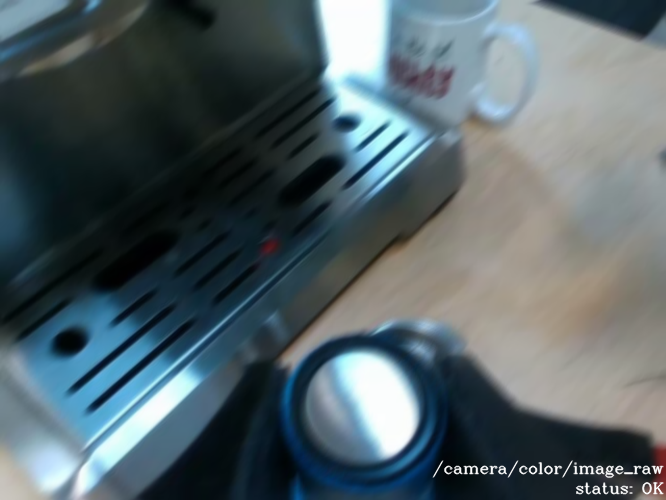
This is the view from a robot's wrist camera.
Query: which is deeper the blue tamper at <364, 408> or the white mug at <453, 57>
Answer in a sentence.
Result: Seen from the camera, of the blue tamper at <364, 408> and the white mug at <453, 57> the further one is the white mug.
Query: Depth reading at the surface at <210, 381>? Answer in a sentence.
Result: Seen from the camera, the surface at <210, 381> lies at a depth of 0.323 m.
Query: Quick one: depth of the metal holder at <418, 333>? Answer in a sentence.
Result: The distance from the camera to the metal holder at <418, 333> is 0.323 m.
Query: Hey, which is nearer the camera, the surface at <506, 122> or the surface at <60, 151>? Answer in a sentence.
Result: The nearer to the camera, of the surface at <506, 122> and the surface at <60, 151>, is the surface at <60, 151>.
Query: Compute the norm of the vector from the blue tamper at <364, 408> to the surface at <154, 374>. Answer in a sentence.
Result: In the real scene, the blue tamper at <364, 408> and the surface at <154, 374> are separated by 0.244 m, point to point.
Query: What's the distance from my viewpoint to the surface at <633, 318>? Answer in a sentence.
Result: The camera's distance to the surface at <633, 318> comes out to 0.396 m.
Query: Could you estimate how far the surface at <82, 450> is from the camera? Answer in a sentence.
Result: Seen from the camera, the surface at <82, 450> lies at a depth of 0.292 m.
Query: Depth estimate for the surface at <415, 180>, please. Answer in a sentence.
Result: The depth of the surface at <415, 180> is 0.406 m.
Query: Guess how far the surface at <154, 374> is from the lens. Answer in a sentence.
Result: From the look of it, the surface at <154, 374> is 0.316 m from the camera.
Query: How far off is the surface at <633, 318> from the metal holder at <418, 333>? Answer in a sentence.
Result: Taking depth into account, the metal holder at <418, 333> and the surface at <633, 318> are 0.160 m apart.
